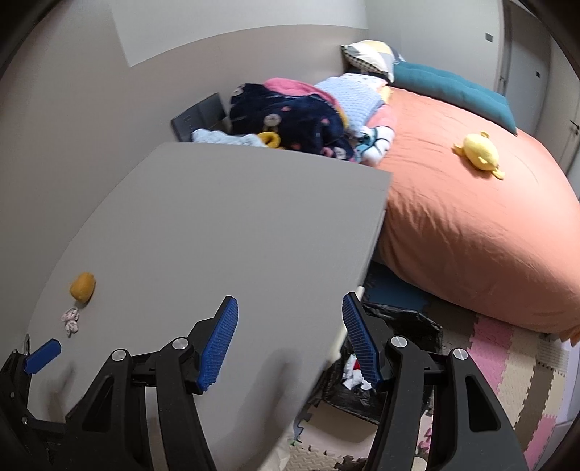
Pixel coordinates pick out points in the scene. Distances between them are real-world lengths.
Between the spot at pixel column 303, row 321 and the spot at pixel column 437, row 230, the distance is 61.7 centimetres.
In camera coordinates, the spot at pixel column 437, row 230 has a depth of 58.4 centimetres.
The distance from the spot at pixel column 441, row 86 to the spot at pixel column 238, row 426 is 191.9 centimetres.
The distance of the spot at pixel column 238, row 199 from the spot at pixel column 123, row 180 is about 32.5 centimetres.
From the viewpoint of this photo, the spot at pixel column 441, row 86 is 101.1 centimetres away.
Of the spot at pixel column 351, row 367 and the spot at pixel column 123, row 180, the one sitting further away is the spot at pixel column 351, row 367.
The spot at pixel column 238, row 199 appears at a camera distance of 26.3 centimetres.
